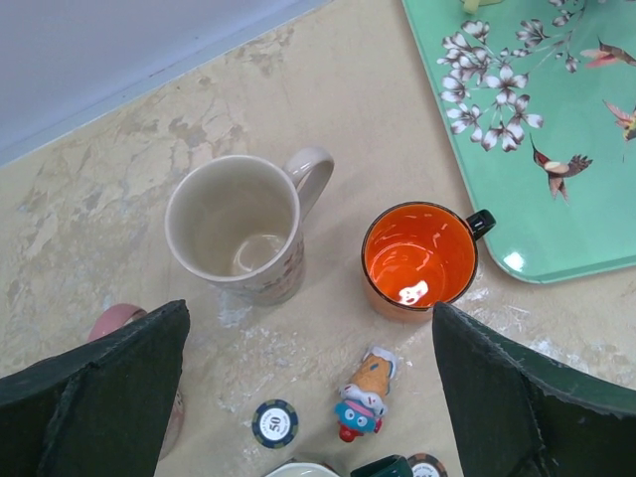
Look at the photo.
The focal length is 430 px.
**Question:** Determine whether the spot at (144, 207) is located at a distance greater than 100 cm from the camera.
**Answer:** No

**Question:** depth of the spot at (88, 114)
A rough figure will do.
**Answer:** About 50 cm

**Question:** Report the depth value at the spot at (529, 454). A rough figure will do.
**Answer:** About 8 cm

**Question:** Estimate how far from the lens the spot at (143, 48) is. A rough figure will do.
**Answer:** About 50 cm

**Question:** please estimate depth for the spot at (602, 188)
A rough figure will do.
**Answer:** About 42 cm

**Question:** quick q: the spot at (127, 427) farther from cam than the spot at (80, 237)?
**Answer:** No

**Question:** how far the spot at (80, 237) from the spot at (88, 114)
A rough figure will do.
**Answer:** About 15 cm

